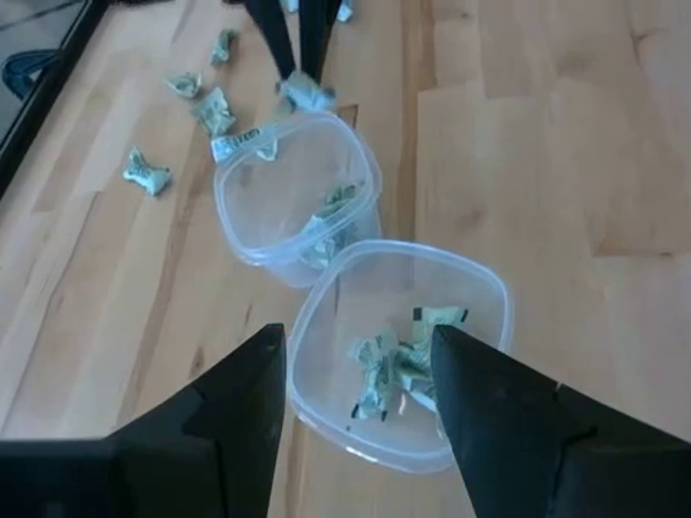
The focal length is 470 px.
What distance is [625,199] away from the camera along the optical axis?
0.809ft

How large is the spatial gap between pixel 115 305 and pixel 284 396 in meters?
0.264

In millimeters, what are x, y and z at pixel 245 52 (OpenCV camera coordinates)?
(-93, -190, 425)

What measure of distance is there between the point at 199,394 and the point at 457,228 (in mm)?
219

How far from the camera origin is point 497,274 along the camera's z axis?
0.246 meters

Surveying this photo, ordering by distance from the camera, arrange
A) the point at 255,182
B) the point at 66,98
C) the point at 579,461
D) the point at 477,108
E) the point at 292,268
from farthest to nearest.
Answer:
the point at 66,98 → the point at 255,182 → the point at 477,108 → the point at 292,268 → the point at 579,461

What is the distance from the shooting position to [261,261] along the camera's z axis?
229 mm

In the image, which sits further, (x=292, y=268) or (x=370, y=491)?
(x=292, y=268)

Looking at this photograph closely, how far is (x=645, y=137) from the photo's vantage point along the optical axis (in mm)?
262

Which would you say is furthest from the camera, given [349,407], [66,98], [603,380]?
[66,98]

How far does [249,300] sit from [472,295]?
0.429ft

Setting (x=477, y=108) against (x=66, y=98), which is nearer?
(x=477, y=108)

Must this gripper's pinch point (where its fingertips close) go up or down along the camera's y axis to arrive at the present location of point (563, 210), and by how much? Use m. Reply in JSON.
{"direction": "up", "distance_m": 0.046}

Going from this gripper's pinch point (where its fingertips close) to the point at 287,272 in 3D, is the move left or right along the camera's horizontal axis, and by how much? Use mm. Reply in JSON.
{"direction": "left", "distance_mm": 38}

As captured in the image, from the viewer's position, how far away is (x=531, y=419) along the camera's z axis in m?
0.067

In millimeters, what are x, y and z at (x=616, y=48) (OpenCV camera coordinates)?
(168, -131, 299)

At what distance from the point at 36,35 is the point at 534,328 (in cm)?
377.3

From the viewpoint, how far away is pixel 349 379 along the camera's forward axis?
240 mm

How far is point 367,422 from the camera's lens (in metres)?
0.223

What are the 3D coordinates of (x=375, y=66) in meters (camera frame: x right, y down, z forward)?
(0.022, -0.147, 0.359)

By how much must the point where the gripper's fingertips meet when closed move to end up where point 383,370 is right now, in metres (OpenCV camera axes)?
(0.014, 0.032, 0.109)

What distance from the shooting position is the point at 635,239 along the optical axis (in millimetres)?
235

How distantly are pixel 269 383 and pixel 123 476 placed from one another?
0.161 ft

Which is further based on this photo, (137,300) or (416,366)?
(137,300)

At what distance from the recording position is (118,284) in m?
0.325

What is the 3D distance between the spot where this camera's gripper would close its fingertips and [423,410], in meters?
0.122

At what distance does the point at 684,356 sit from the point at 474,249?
0.335 feet
